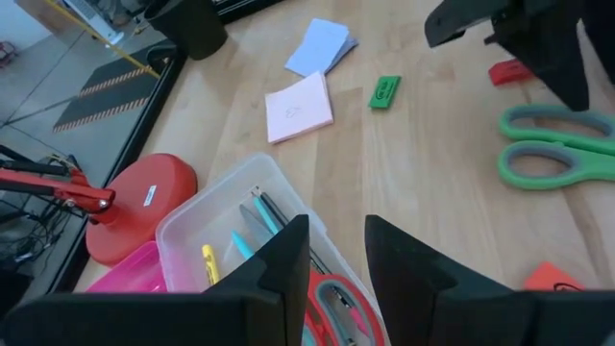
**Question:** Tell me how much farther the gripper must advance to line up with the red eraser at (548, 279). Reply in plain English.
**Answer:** 5.2 cm or so.

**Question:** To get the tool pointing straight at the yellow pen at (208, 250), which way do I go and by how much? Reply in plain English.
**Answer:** Roughly 10.6 cm to the left and 11.0 cm down.

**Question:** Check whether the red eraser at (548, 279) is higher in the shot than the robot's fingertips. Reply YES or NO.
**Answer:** NO.

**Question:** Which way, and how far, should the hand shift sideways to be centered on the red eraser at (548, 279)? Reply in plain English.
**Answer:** Best guess: 12.9 cm to the right.

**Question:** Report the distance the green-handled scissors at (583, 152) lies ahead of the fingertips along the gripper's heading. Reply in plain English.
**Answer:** About 10.3 cm along the axis.

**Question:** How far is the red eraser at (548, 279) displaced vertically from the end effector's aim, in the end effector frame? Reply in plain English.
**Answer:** Looks like 6.3 cm down.

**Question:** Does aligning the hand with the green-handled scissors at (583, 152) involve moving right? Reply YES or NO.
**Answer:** YES

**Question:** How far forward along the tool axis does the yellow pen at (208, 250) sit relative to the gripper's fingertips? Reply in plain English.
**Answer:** 15.3 cm forward.

